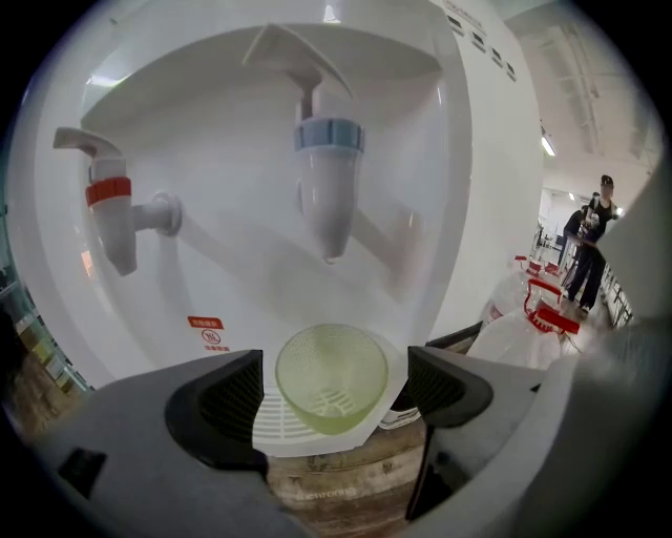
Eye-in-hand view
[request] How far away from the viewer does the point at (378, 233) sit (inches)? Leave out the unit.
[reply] 4.2
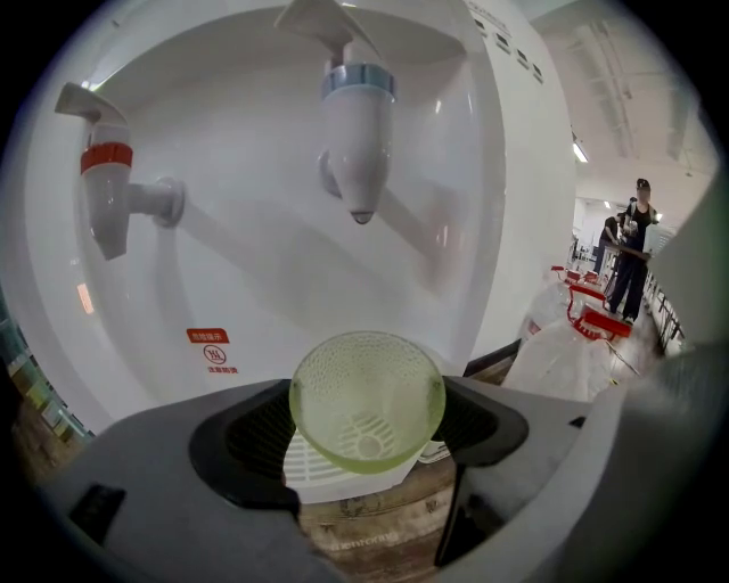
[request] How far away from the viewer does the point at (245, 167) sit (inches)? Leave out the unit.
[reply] 2.7
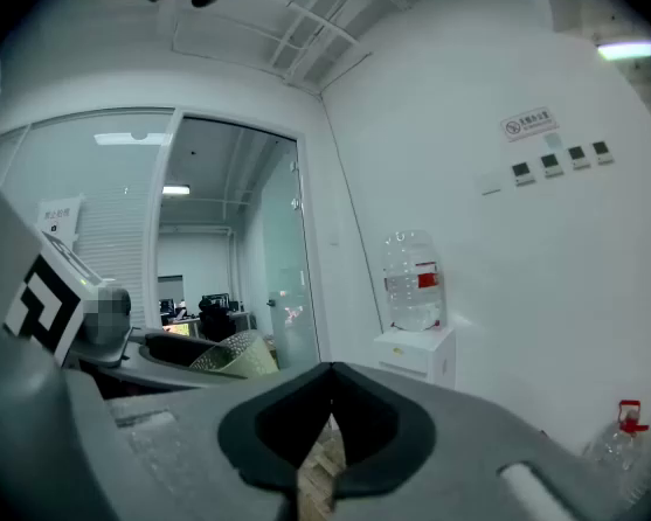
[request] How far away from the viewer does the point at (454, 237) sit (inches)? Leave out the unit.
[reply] 29.1
